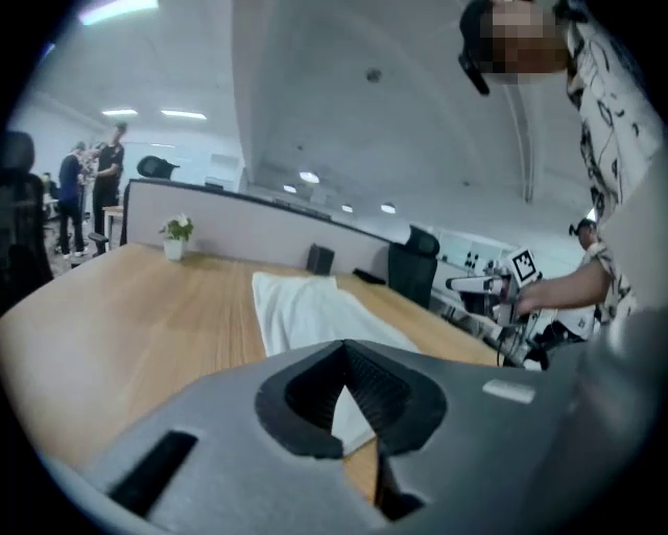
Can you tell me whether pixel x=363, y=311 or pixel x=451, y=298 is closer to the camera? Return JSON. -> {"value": "pixel x=363, y=311"}
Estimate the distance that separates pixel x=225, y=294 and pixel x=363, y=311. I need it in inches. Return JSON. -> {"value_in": 15.2}
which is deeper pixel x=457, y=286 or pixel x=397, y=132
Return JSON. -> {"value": "pixel x=397, y=132"}
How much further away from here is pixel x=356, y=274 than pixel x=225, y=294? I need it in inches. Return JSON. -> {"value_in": 22.7}
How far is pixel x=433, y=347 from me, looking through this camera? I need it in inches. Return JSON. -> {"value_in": 14.2}
